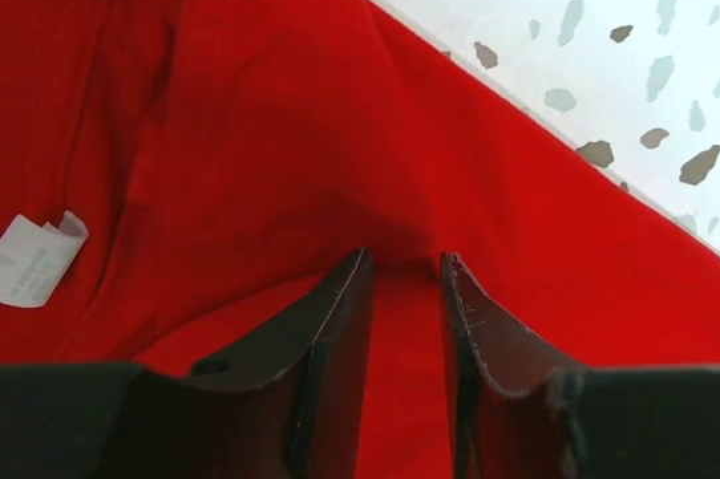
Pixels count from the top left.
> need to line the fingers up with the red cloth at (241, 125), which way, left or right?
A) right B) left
B) left
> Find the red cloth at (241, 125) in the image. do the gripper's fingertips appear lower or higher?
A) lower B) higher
A) lower
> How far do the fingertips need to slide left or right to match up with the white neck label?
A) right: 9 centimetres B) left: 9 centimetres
B) left: 9 centimetres
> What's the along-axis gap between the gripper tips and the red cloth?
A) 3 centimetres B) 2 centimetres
B) 2 centimetres
